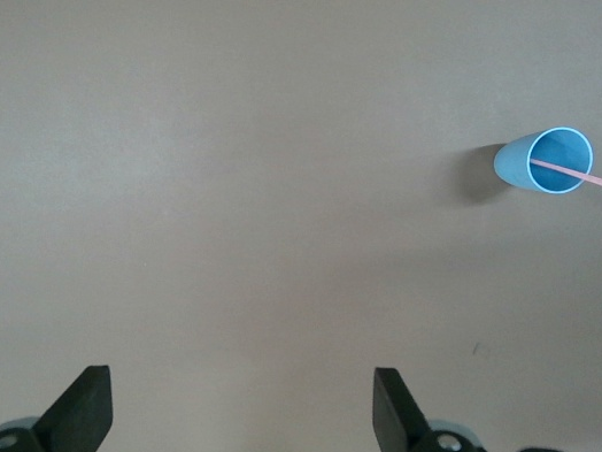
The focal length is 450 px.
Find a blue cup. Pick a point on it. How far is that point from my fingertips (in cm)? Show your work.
Where the fingertips would meet: at (242, 394), depth: about 16.4 cm
Blue cup: at (563, 146), depth: about 54.2 cm
Ahead = object depth - fingertip depth = 54.2 - 16.4 = 37.8 cm
Right of the fingertips: about 37.0 cm
Down from the fingertips: about -15.9 cm
Total distance = sqrt(ahead^2 + right^2 + down^2) = sqrt(37.8^2 + 37.0^2 + (-15.9)^2) = 55.2 cm
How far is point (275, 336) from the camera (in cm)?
65.4
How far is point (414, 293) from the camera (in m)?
0.647
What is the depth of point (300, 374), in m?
0.662
